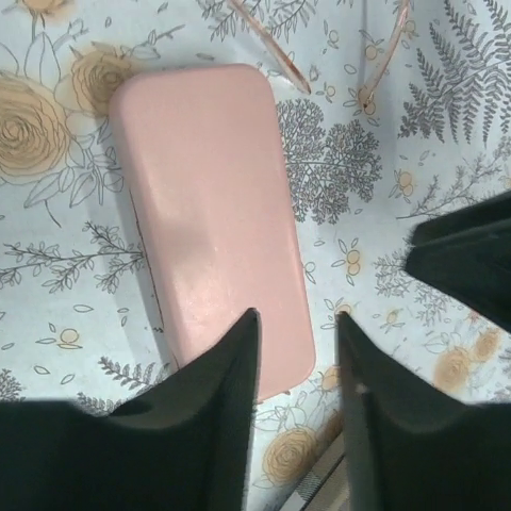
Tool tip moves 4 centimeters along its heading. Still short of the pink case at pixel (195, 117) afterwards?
yes
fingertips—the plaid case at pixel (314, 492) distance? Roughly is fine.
Looks like 19 centimeters.
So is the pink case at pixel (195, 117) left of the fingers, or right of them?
Left, that's it.
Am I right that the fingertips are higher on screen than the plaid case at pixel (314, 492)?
Yes.
